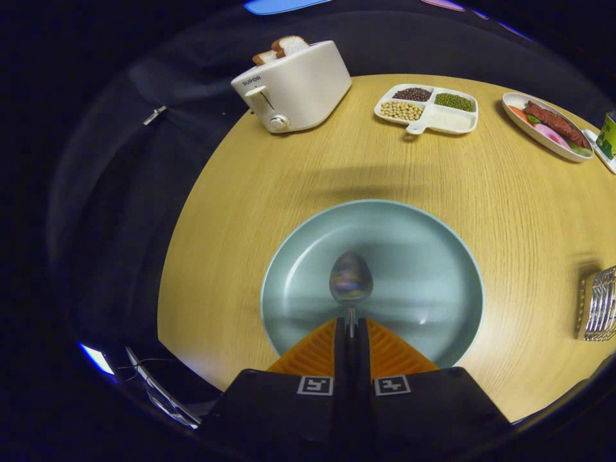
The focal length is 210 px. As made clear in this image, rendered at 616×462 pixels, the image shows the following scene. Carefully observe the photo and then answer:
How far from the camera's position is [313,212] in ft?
0.81

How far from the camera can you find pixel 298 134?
1.130 feet

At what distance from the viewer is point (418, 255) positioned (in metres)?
0.16

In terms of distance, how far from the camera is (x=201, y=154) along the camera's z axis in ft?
2.25

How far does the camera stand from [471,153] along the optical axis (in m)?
0.18

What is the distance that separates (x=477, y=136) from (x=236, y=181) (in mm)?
396

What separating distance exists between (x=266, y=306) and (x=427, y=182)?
0.22m

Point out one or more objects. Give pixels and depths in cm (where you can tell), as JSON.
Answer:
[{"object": "white toaster", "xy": [294, 86], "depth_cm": 23.5}, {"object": "round pale blue-green plate", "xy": [439, 256], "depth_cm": 15.2}, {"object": "round light wooden table", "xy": [246, 212], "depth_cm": 30.8}, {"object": "silver wire cutlery holder", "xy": [612, 298]}]

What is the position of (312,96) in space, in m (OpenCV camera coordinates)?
(-0.008, -0.238, 0.264)

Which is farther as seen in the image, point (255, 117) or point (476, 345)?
point (255, 117)

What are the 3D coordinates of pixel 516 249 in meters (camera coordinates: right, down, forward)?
(0.193, 0.019, 0.125)

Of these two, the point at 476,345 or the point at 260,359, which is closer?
the point at 476,345

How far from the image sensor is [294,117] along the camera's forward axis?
0.30 metres

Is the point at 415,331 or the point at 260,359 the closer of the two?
the point at 415,331

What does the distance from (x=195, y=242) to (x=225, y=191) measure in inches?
4.66

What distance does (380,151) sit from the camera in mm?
244

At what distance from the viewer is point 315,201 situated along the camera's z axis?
253mm

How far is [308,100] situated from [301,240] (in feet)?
0.81
